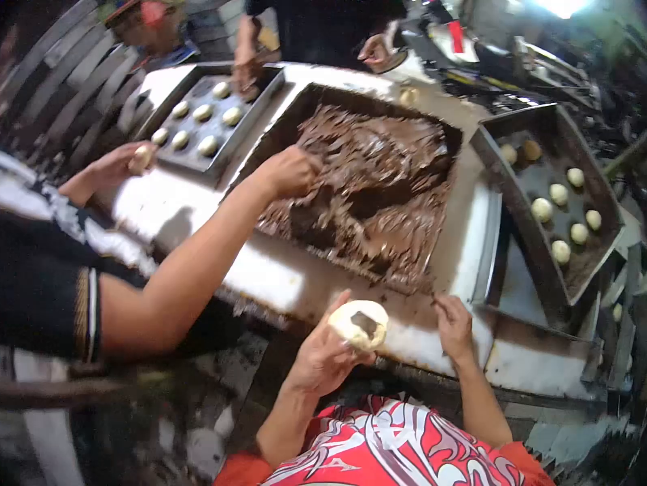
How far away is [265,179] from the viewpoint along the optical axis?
36.1cm

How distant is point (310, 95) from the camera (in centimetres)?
56.3

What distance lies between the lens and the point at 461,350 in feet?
1.130

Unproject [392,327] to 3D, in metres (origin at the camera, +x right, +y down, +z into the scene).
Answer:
(0.132, 0.163, 0.455)

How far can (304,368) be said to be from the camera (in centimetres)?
28.7

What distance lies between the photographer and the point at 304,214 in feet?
1.540

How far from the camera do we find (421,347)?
1.419 feet

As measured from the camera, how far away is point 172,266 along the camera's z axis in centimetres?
26.1

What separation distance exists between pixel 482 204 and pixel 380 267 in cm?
29.9

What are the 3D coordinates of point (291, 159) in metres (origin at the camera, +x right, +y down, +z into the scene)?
(-0.053, -0.136, 0.393)

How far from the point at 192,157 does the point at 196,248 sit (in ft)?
1.524

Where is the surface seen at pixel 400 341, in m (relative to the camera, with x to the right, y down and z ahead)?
(0.146, 0.189, 0.443)

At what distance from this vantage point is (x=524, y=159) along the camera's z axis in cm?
40.9

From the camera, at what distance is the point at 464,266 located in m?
0.467
